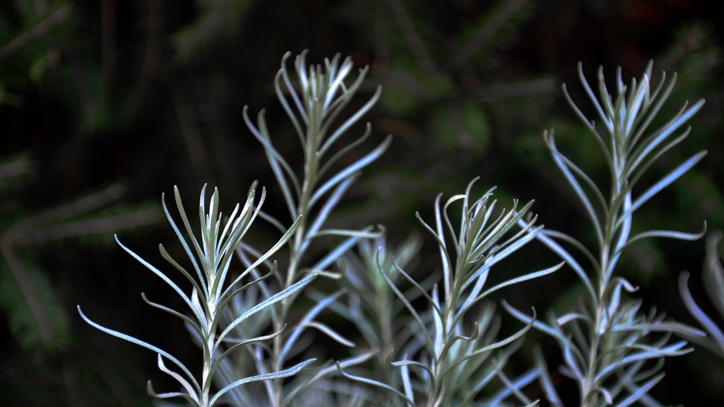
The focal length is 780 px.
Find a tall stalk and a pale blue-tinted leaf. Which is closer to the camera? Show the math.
Tall stalk: pixel (607, 308), depth ≈ 24.9 cm
Pale blue-tinted leaf: pixel (145, 346), depth ≈ 18.1 cm
Comparison: 18.1 < 24.9
Closer to the camera: pale blue-tinted leaf
